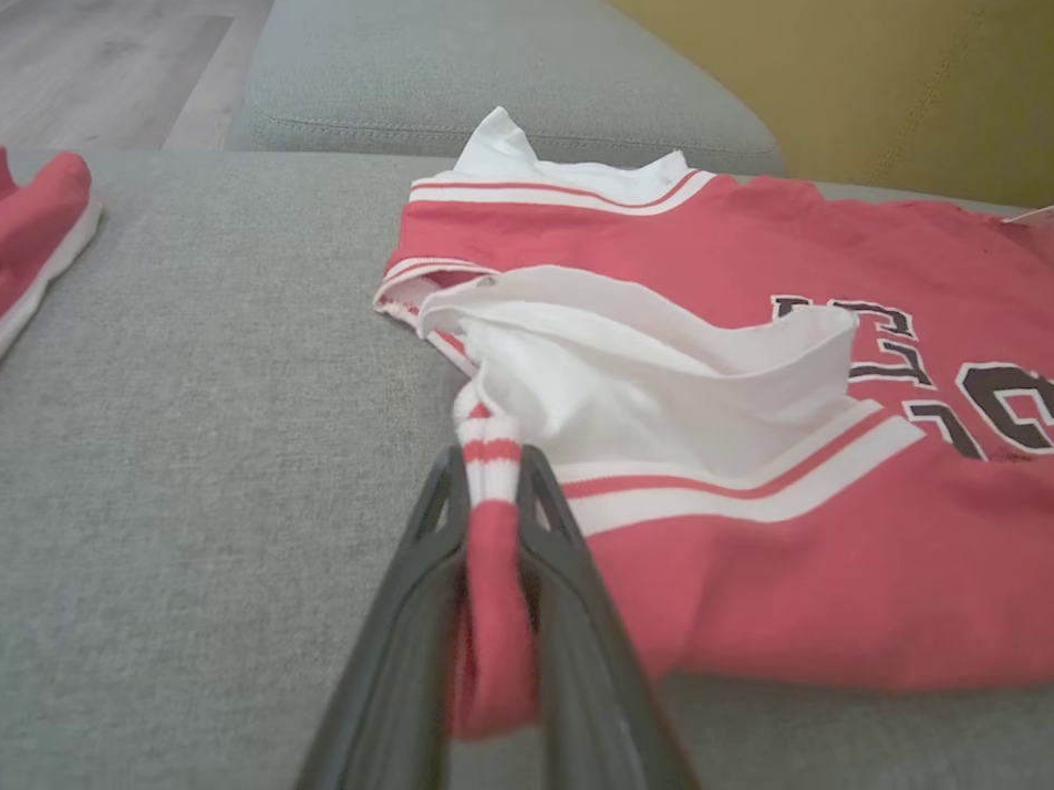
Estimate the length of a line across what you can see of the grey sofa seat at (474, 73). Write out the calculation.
Physical span ≈ 49.5 cm
Edges: (252, 64), (720, 85)
Apparent span = √((720 - 252)² + (85 - 64)²) = 468 px
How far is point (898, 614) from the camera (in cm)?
12.0
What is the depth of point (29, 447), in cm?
14.4
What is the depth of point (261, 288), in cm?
20.0
